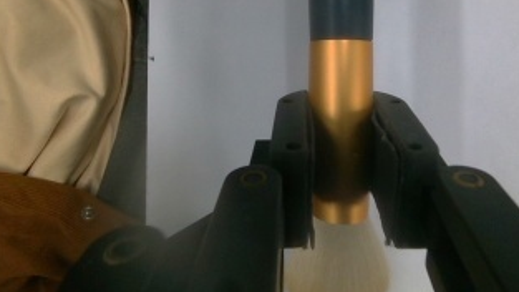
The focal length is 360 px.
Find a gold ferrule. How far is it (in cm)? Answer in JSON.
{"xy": [339, 55], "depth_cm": 8.2}
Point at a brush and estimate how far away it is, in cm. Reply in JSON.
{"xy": [344, 103], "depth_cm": 8.3}
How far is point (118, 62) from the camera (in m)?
0.264
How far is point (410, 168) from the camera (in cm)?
6.8
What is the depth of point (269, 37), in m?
0.161
